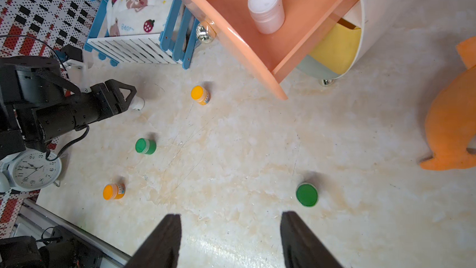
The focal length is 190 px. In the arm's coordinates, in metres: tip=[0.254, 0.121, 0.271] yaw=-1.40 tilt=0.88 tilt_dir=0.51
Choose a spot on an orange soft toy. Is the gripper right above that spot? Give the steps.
Orange soft toy: pixel (449, 134)
Where the gripper would land: (284, 205)
Gap right in the picture: about 0.218 m
Gap up in the picture: about 0.085 m
Picture right, in the arm's axes = (cos(yaw), sin(yaw)) = (cos(-1.40), sin(-1.40)) = (0.170, -0.985)
Picture up, in the arm's axes = (-sin(yaw), cos(yaw)) = (0.985, 0.170)
Move = gap right * picture right + gap up * picture up = 0.218 * (0.170, -0.985) + 0.085 * (0.985, 0.170) = (0.121, -0.200) m
New position = tip + move = (0.254, 0.121) + (0.121, -0.200) = (0.375, -0.079) m
Distance to move = sqrt(0.121^2 + (-0.200)^2) = 0.234 m
Lined up (within 0.02 m)? 0.234 >= 0.02, so no
